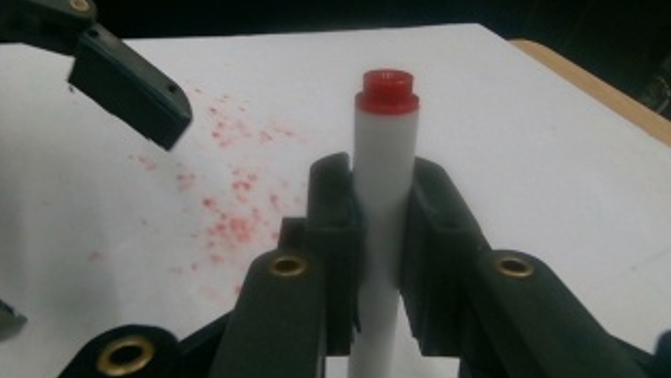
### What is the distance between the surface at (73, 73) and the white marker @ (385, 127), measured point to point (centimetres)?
11.4 cm

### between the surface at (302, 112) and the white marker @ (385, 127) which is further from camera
the surface at (302, 112)

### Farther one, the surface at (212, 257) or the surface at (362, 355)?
the surface at (212, 257)

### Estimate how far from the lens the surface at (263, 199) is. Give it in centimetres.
22.1 cm

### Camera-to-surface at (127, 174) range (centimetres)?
21.6 cm

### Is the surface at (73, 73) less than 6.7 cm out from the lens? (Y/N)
N

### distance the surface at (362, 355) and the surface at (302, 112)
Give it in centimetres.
20.2 cm

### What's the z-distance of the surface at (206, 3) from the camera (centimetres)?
100.1 cm

